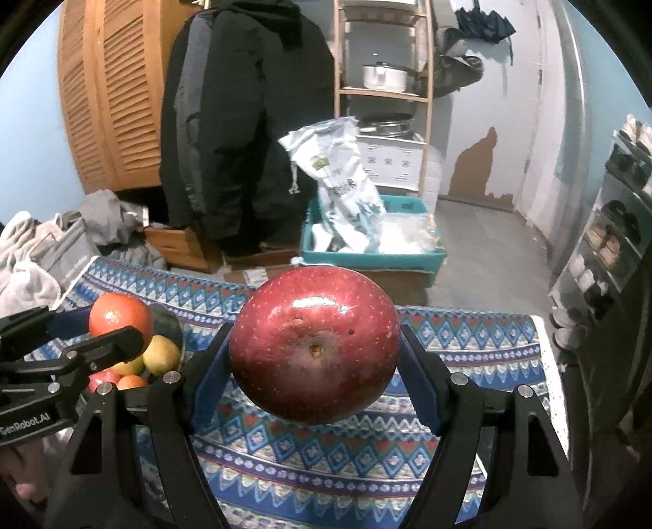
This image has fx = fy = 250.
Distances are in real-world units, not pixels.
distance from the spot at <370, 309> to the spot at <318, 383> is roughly 0.03 m
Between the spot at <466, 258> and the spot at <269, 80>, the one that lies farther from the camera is the spot at <466, 258>.
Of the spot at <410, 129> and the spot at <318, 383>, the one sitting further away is the spot at <410, 129>.
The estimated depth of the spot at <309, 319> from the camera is 0.09 m.
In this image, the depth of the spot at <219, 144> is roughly 0.53 m.
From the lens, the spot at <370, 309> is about 0.09 m away.
